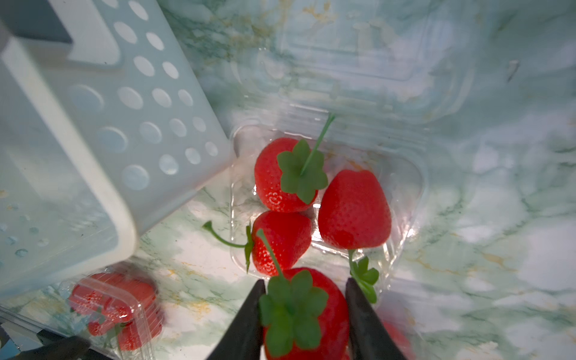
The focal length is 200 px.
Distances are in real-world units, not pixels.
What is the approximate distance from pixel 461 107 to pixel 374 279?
0.094 meters

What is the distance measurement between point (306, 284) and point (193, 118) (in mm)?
99

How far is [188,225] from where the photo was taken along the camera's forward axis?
177 mm

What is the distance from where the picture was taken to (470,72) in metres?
0.096

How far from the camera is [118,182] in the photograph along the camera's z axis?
69 millimetres

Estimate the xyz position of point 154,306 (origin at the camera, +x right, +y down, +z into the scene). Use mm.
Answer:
(-159, 136, 226)

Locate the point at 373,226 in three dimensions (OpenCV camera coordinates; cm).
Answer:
(3.8, 2.3, 9.9)

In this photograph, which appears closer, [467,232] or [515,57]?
[515,57]

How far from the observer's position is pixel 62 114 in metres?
0.060

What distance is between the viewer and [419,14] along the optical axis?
9.4cm

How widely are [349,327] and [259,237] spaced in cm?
6.6

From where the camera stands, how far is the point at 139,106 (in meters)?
0.085

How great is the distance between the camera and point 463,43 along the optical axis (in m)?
0.093

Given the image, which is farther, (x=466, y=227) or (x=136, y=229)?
(x=466, y=227)

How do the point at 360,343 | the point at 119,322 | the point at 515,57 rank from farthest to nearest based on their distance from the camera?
the point at 119,322 → the point at 515,57 → the point at 360,343

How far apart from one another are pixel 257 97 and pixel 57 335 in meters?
0.565

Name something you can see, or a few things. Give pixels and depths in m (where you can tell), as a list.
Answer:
- lid (359,47): 0.104 m
- held berry (306,324)

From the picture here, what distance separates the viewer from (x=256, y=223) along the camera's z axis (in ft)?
0.412
